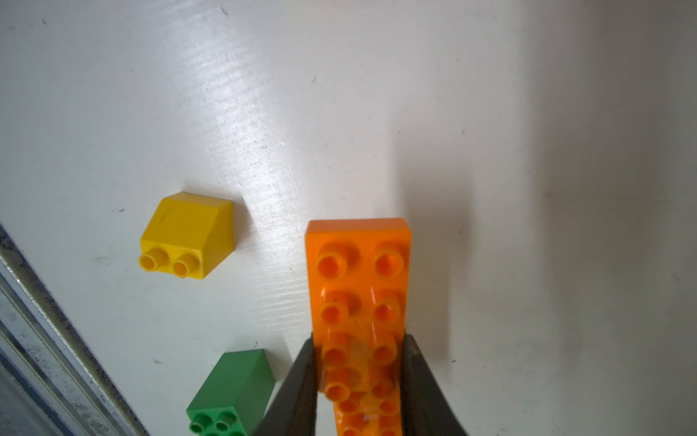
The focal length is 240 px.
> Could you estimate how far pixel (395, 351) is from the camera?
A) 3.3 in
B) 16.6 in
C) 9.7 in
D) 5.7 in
A)
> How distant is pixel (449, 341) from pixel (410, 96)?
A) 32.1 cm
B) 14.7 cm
B)
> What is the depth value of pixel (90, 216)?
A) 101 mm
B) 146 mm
B)
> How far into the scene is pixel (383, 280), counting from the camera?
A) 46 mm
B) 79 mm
B)
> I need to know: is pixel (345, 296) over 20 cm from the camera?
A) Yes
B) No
B)
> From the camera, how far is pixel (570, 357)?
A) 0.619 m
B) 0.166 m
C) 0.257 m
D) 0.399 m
B)
